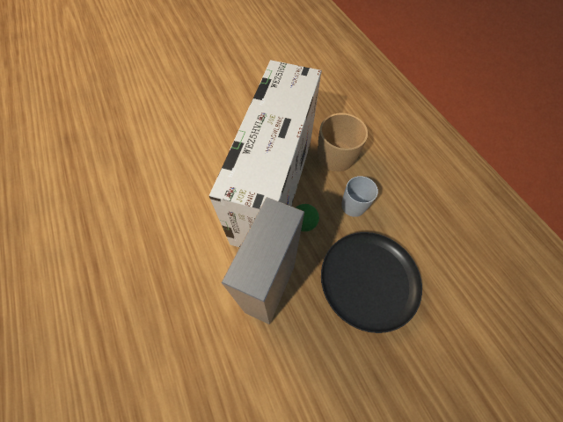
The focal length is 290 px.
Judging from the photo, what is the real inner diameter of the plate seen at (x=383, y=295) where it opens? ~0.147 metres.
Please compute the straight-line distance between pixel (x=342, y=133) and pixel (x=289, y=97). ~0.184 metres.
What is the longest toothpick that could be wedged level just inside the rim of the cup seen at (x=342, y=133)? ~0.074 metres.
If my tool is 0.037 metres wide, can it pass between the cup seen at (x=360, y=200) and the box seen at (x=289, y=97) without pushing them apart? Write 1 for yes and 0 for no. 1
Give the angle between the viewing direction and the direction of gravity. ~26 deg.
